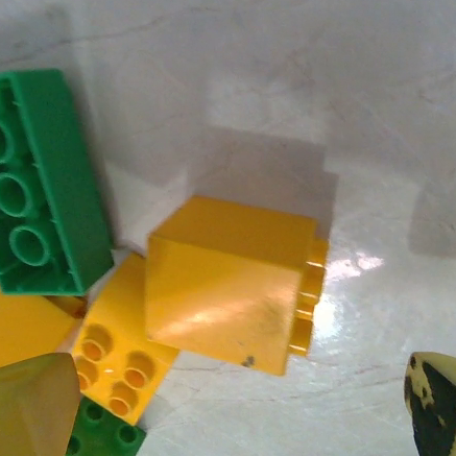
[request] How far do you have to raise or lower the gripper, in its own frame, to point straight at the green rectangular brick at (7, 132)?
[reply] up 1.8 inches
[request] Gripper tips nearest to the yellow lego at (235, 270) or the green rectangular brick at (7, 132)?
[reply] yellow lego
